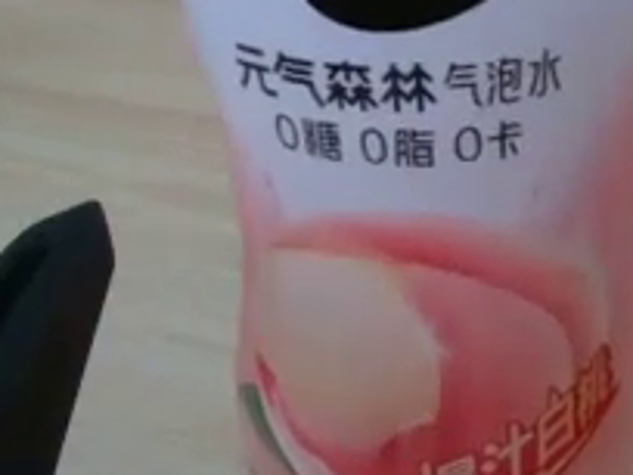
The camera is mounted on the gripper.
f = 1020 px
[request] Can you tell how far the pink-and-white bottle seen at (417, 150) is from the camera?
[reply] around 11.6cm
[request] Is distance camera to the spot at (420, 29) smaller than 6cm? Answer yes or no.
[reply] no
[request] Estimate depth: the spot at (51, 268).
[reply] around 11.1cm
